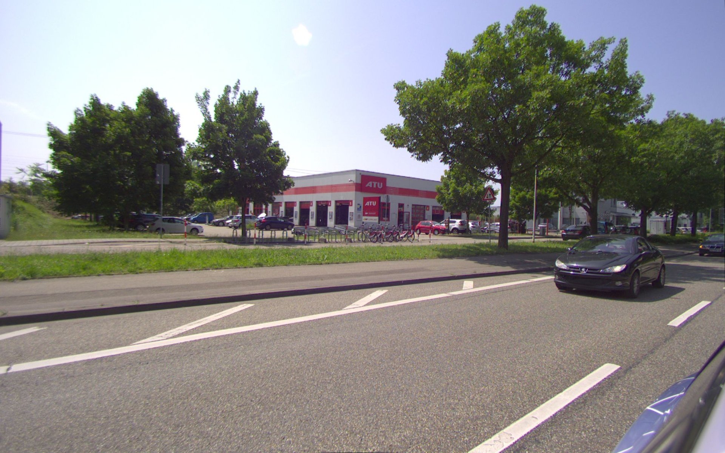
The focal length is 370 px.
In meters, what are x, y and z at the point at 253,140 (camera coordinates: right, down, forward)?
(-5.77, -4.39, 20.87)

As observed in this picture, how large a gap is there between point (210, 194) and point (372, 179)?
2790cm

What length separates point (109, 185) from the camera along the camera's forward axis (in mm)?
22473

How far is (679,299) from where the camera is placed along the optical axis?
7.89 m

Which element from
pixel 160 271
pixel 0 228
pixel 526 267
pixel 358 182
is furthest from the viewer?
pixel 358 182

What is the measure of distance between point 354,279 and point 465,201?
90.1 feet

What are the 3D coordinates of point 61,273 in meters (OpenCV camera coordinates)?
(-6.61, 1.09, 8.35)

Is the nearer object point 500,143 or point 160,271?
point 160,271

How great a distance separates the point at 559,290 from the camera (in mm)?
8977

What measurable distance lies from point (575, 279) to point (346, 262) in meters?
6.47

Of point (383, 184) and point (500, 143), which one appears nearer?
point (500, 143)

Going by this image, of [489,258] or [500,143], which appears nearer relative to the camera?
[489,258]

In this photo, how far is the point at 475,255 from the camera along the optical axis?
620 inches

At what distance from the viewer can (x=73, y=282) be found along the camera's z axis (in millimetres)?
7810

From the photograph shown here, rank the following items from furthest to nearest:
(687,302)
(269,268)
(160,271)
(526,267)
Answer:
1. (526,267)
2. (269,268)
3. (160,271)
4. (687,302)

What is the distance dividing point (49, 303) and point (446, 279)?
8.75 m

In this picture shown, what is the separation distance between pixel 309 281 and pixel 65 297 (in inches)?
184

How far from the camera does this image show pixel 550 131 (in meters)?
17.8

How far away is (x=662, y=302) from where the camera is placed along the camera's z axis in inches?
299

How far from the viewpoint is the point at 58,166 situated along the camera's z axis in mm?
23011

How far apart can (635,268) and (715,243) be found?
20902 mm

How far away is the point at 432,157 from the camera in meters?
18.5

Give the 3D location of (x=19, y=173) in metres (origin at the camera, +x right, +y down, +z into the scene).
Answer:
(-38.57, -5.37, 42.72)
